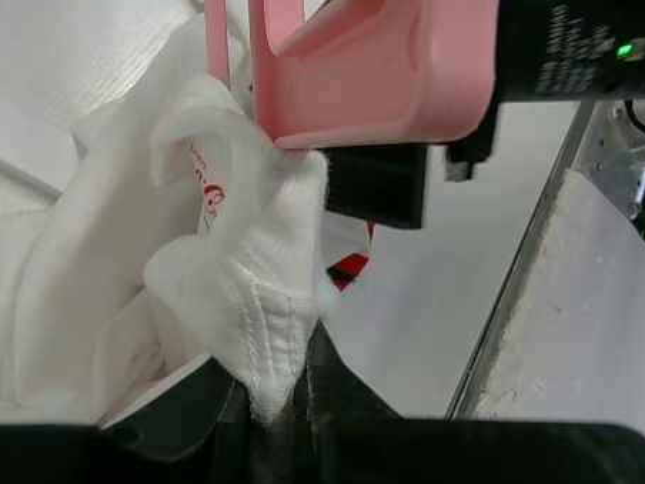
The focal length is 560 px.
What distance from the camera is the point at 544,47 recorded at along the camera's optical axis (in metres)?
0.18

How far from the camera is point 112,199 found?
229 millimetres

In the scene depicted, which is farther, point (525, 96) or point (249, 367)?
point (525, 96)

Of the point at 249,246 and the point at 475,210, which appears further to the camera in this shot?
the point at 475,210

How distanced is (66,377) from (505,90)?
0.22 meters

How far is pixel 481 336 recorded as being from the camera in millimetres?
424

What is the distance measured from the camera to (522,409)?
0.43 m

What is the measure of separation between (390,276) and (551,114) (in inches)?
8.94

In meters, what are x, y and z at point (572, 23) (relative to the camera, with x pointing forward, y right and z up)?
(0.173, 0.075, 0.066)

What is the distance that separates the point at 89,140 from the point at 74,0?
0.08 metres

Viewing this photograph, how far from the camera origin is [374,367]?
0.37 m

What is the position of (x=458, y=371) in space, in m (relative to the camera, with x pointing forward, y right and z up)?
(0.409, 0.100, -0.096)

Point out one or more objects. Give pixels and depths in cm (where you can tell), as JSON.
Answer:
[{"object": "t-shirt", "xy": [264, 326], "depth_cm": 10.1}, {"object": "hanger", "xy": [381, 49]}]

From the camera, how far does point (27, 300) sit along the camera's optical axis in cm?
23.7

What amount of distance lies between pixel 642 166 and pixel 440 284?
0.27 metres

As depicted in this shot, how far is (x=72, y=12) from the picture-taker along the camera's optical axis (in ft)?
0.99

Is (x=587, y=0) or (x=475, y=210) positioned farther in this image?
(x=475, y=210)

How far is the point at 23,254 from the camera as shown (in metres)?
0.27
